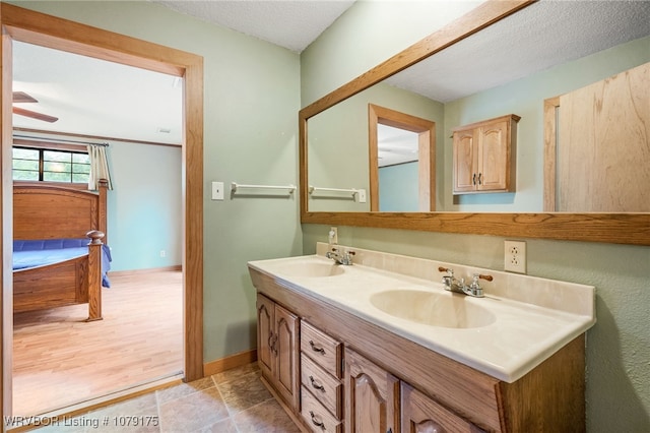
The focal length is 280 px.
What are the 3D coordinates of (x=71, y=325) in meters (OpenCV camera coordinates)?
(-2.43, 1.05, 2.72)

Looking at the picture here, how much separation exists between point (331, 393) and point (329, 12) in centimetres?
207

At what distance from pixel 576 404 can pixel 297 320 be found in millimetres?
995

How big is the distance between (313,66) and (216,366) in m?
2.18

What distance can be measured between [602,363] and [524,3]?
1.15 m

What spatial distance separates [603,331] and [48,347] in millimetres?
3459

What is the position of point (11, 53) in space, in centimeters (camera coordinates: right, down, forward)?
(-160, -83, 145)

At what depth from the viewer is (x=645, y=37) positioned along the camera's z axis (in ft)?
2.49

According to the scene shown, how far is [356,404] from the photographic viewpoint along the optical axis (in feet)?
3.26

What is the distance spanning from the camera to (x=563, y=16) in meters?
0.89

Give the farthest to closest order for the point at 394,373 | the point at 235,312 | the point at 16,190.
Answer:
the point at 16,190 → the point at 235,312 → the point at 394,373

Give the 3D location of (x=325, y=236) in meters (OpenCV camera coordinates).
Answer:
(0.00, 0.14, 1.99)

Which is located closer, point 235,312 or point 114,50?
point 114,50

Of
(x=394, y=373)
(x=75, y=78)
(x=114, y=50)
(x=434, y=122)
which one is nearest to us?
(x=394, y=373)

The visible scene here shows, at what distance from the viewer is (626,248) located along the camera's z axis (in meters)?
0.78

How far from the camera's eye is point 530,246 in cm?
97

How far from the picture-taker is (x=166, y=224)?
16.8 ft

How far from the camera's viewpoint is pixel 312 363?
122cm

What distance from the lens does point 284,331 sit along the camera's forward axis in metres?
1.42

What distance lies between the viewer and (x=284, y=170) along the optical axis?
2148 mm

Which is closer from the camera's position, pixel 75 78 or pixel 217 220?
pixel 217 220

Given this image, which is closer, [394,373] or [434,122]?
[394,373]

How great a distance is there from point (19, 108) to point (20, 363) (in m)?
2.55
